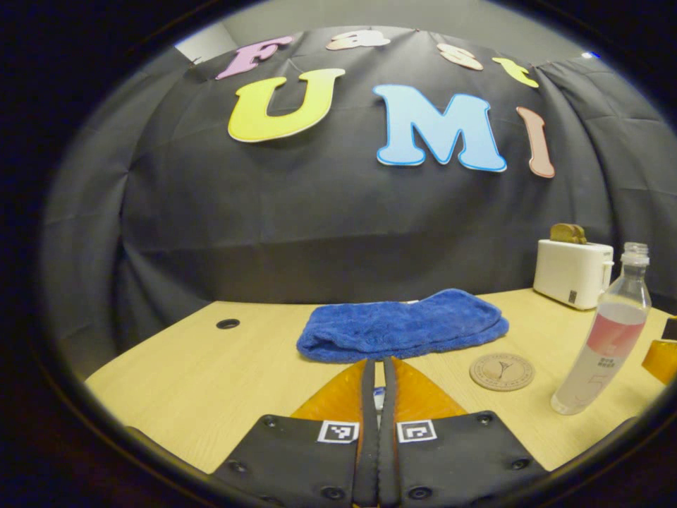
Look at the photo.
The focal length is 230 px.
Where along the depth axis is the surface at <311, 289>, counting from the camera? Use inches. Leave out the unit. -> 22.6
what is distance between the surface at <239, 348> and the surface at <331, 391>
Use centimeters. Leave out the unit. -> 33.9
